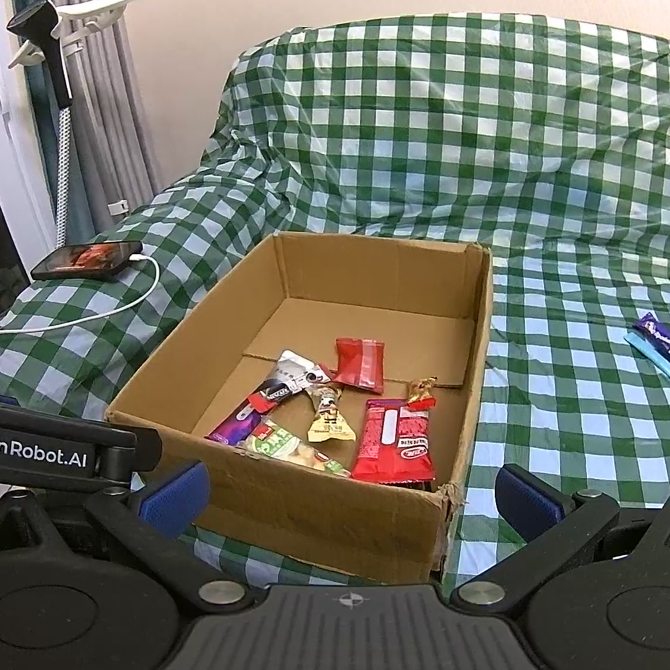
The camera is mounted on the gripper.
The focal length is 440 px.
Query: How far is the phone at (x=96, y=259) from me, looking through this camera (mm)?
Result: Looks like 467 mm.
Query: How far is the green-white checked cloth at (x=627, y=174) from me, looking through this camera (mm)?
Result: Looks like 607 mm.
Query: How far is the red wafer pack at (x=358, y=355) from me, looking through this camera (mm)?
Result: Looks like 479 mm.
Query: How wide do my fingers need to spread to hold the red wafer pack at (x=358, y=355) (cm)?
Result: It measures about 4.9 cm.
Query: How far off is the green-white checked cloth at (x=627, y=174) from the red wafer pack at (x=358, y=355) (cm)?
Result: The distance is about 57.9 cm.
